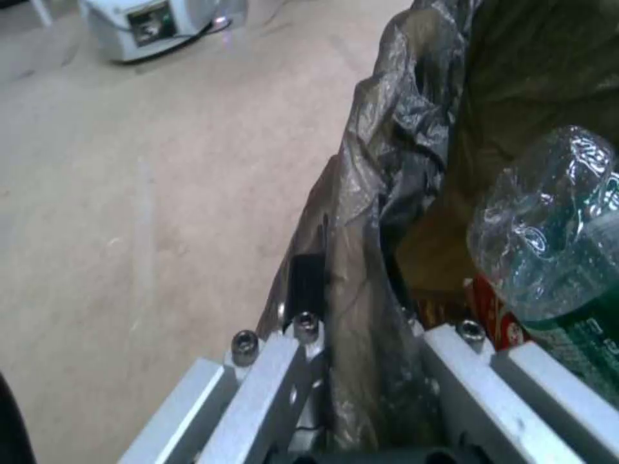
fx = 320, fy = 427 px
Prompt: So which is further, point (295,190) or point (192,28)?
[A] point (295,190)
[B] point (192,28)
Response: [B]

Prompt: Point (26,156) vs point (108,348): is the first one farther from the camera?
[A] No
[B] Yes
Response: [B]

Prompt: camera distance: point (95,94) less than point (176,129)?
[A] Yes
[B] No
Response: [B]

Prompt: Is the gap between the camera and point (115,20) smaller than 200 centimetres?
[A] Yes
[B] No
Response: [A]

